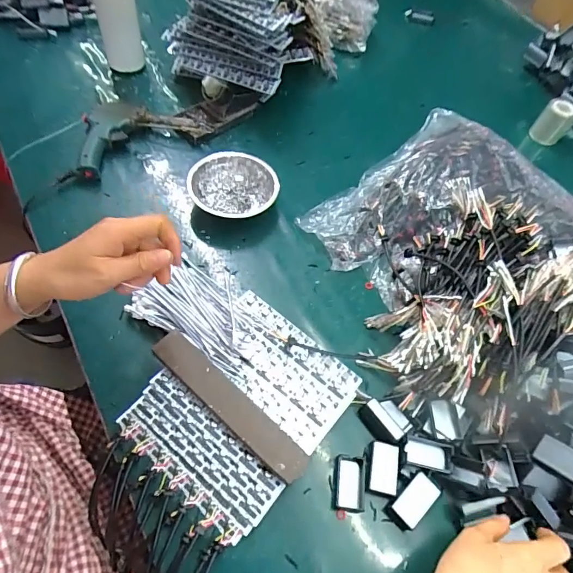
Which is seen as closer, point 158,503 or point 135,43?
point 158,503

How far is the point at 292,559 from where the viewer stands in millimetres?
404

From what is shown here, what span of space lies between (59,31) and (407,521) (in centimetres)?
97.0

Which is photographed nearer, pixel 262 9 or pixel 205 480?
pixel 205 480

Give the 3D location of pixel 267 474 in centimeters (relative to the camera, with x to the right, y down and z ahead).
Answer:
(-1.9, 18.8, 41.3)

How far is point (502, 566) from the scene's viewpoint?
14.07 inches

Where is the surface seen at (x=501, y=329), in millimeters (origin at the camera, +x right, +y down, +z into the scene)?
(239, 47, 459)

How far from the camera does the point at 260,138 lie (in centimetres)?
72.3

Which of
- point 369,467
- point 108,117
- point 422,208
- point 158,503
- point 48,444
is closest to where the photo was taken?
point 158,503

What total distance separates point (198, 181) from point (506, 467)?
0.543 metres

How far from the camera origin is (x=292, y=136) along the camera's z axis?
0.742 meters

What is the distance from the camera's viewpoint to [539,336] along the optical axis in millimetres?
464

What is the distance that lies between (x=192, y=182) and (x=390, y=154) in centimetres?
33.5

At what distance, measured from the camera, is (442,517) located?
43.7 centimetres

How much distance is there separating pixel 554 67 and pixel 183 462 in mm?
975

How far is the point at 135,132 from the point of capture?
2.225 feet

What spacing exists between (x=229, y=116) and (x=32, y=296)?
0.475m

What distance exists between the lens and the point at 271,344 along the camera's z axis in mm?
490

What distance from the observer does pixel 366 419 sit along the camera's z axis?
481 millimetres

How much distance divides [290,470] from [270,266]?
0.283m

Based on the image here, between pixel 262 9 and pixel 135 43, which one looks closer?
pixel 262 9

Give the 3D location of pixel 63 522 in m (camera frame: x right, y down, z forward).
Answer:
(-0.236, 0.250, 0.438)

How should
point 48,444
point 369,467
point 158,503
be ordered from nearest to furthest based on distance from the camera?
point 158,503 < point 369,467 < point 48,444
